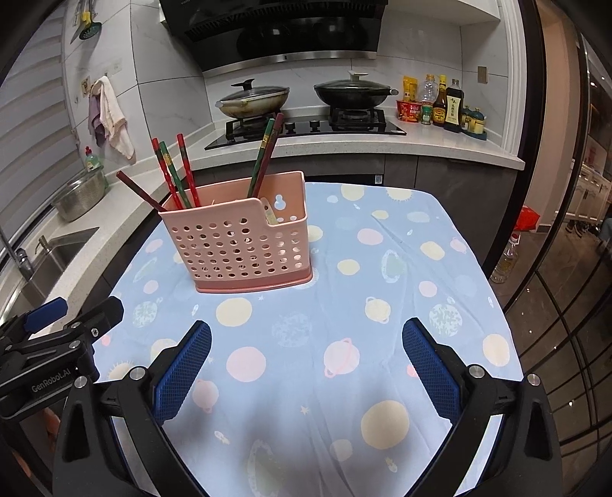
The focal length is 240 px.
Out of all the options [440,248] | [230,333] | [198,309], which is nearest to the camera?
[230,333]

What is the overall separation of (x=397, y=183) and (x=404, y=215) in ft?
1.249

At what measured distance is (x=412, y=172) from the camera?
0.732 m

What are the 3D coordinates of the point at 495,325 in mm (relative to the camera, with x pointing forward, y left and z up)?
(250, -269, -97)

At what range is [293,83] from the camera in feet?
3.258

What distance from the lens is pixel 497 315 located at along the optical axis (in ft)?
0.852

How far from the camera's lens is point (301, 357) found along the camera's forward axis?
257 millimetres

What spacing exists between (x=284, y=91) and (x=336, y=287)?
872 mm

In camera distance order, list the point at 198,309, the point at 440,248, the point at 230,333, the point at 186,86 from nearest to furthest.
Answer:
the point at 230,333, the point at 198,309, the point at 440,248, the point at 186,86

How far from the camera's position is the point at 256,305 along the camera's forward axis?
31.7 centimetres

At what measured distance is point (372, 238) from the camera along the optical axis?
1.320ft

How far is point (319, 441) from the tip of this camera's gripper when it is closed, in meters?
0.156

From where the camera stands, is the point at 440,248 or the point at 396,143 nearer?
the point at 440,248

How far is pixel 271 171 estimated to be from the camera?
755 mm

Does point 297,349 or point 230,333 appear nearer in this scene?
point 297,349

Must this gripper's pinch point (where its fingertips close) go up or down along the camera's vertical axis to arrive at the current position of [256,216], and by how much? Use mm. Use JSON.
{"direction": "up", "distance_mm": 83}

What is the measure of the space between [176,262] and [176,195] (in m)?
0.153

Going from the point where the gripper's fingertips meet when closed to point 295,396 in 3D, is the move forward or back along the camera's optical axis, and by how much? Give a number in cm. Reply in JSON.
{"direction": "forward", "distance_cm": 9.4}

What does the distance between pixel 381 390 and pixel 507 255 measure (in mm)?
1366

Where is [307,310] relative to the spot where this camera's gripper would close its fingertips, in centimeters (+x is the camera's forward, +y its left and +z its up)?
(17.7, 0.1, -3.3)

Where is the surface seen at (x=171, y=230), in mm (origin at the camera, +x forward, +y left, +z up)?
(267, 173, 34)

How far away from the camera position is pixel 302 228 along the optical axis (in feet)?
0.941

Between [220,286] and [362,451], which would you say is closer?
[362,451]

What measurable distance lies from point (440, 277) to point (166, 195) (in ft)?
2.394

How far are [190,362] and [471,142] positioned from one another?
1.111m

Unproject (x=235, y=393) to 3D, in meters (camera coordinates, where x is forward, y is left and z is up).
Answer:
(0.226, 0.081, -0.153)

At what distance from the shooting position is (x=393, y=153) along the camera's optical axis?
0.693 meters
